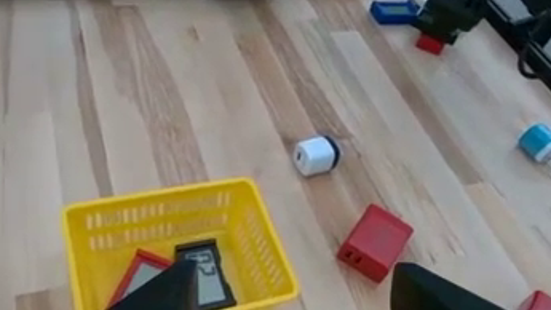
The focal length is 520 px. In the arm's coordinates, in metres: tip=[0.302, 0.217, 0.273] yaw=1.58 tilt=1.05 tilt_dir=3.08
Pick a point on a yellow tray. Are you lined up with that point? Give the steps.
Yellow tray: pixel (168, 213)
Where the gripper would land if lowered vertically: below the image
Error right in the image ≈ -0.044 m
Error up in the image ≈ 0.200 m
Image right, in the arm's axes = (cos(yaw), sin(yaw)) = (cos(1.58), sin(1.58)) = (-0.009, 1.000)
Image up, in the arm's axes = (-sin(yaw), cos(yaw)) = (-1.000, -0.009)
Move = error right × image right + error up × image up = -0.044 × (-0.009, 1.000) + 0.200 × (-1.000, -0.009) = (-0.200, -0.046) m
New position = tip + move = (0.302, 0.217) + (-0.200, -0.046) = (0.102, 0.171) m
Length of the move = √((-0.200)² + (-0.046)²) = 0.205 m
Lined up (within 0.02 m)? 0.205 ≥ 0.02, so no
